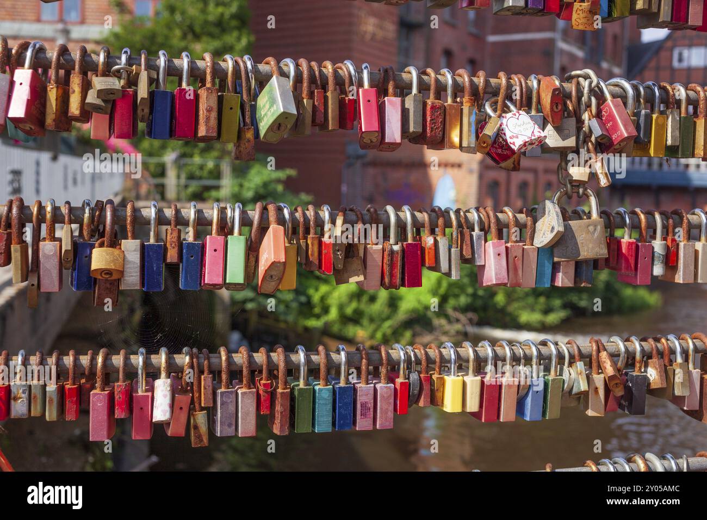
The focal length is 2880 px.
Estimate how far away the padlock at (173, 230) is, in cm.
193.8
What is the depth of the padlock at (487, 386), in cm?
200.2
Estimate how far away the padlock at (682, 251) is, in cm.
202.7
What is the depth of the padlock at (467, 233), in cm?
199.1
